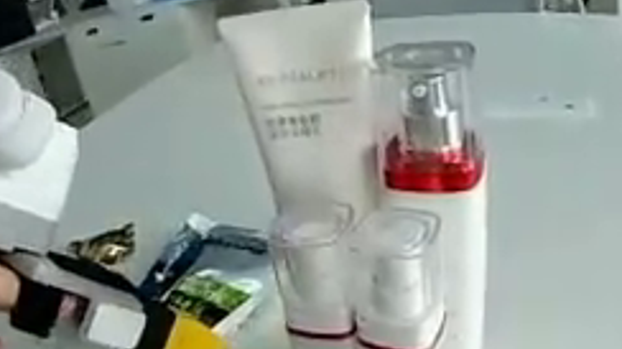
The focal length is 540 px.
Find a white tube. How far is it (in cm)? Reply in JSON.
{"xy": [304, 59], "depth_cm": 19.4}
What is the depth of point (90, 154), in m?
0.694
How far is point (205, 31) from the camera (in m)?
2.733
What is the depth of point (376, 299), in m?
0.174
